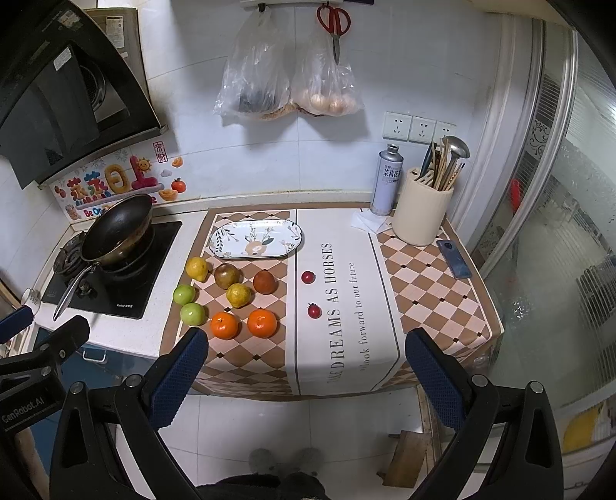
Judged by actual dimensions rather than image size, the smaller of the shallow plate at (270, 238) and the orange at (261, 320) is the orange.
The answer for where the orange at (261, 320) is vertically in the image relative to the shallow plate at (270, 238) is down.
